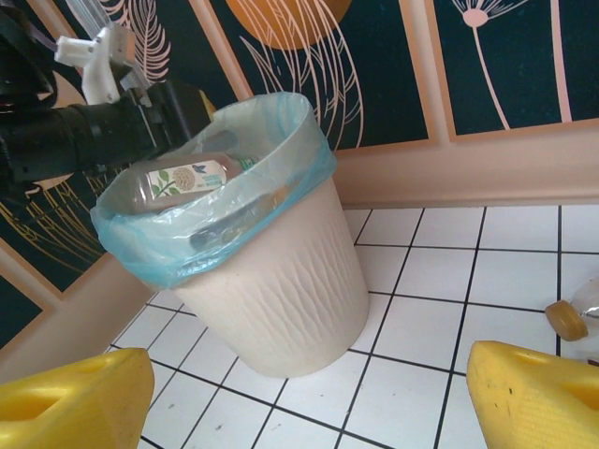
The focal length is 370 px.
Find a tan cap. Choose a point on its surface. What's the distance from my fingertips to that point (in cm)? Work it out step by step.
Where the fingertips would meet: at (307, 364), depth ≈ 9.3 cm
Tan cap: at (566, 322), depth ≈ 37.3 cm
Forward = object depth - fingertip depth = 37.3 - 9.3 = 28.0 cm
Right of the fingertips ≈ 27.1 cm
Down from the fingertips ≈ 6.1 cm
Total distance = √(forward² + right² + down²) = √(28.0² + 27.1² + 6.1²) = 39.4 cm
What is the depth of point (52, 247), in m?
0.697
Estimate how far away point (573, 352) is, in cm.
38.4
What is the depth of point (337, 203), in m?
0.435
